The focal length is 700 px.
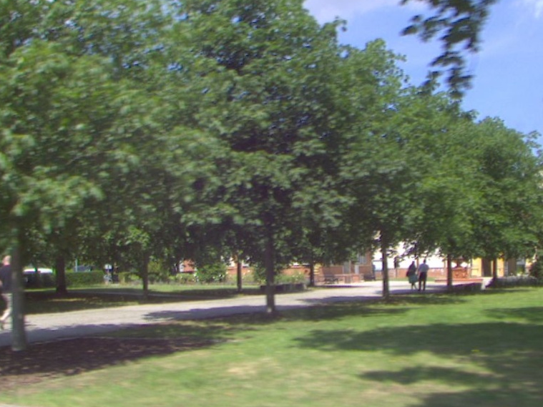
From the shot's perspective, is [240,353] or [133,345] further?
[133,345]

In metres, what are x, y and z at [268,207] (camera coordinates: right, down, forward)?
(-0.07, 0.10, 16.32)

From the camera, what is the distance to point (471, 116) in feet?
30.0

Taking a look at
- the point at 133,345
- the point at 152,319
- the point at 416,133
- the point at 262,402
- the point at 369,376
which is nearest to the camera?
the point at 262,402

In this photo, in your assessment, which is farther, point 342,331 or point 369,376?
point 342,331

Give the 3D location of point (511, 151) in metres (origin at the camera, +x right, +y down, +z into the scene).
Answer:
(10.94, -2.23, 32.91)

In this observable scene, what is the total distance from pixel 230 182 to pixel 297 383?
9.67 metres

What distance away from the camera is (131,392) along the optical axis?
24.4ft

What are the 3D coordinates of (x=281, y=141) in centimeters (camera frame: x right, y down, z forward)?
(23, -140, 1719)

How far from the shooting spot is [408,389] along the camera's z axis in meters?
7.32

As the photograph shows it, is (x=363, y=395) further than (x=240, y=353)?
No

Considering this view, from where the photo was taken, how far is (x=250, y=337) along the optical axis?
13153 mm

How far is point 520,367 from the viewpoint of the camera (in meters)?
8.65

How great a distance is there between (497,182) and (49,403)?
90.5 feet

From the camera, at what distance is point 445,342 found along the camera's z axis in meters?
11.4

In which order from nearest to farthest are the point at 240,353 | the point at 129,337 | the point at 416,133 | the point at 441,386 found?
the point at 441,386, the point at 240,353, the point at 129,337, the point at 416,133

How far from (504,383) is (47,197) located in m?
5.73

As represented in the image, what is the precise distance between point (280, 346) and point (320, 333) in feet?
7.45

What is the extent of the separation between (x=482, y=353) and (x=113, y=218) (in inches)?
233

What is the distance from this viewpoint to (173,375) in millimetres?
8366

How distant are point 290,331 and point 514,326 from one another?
4.50 m

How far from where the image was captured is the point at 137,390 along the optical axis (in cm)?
751

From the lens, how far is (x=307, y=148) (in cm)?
1691
